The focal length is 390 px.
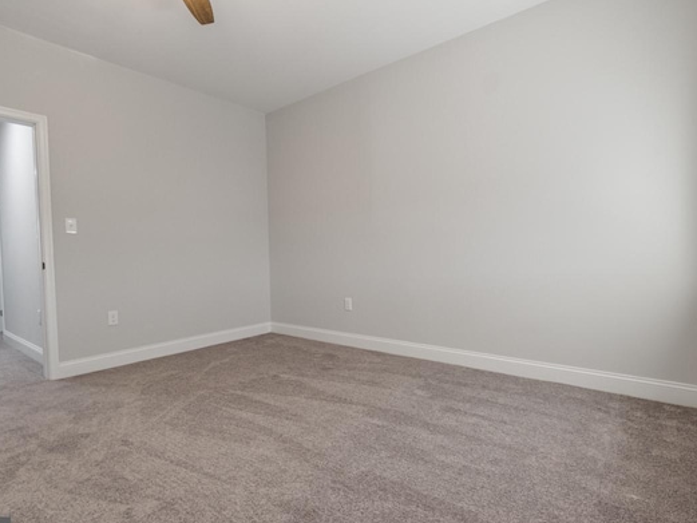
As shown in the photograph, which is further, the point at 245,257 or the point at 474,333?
the point at 245,257

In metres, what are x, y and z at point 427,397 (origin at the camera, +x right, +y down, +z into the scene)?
(0.51, 0.88, 2.50)

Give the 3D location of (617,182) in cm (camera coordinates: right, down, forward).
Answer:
(170, -50, 245)

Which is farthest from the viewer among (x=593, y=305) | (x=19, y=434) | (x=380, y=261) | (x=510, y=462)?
(x=380, y=261)

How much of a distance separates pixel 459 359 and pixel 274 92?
3164mm

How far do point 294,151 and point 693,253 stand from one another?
11.6 ft

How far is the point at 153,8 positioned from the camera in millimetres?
2588

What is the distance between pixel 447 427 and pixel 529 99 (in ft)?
7.48

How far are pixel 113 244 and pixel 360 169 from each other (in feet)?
7.67

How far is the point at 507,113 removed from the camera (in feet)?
9.35

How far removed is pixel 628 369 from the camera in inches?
96.5

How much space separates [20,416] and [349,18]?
11.0ft

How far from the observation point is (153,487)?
1569 millimetres

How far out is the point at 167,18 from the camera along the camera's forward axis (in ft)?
8.84

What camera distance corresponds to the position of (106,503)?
1.47 metres

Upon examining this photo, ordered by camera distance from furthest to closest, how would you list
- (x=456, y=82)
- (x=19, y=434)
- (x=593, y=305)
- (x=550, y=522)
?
(x=456, y=82) > (x=593, y=305) > (x=19, y=434) > (x=550, y=522)

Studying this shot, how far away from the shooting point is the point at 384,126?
354 centimetres

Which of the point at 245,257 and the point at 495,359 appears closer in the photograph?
the point at 495,359

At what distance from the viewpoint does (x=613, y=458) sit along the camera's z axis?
5.74 ft

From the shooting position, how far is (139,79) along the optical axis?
3.52 meters

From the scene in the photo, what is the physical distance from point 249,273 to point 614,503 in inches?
149

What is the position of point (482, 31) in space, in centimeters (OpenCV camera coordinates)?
(102, -175, 294)
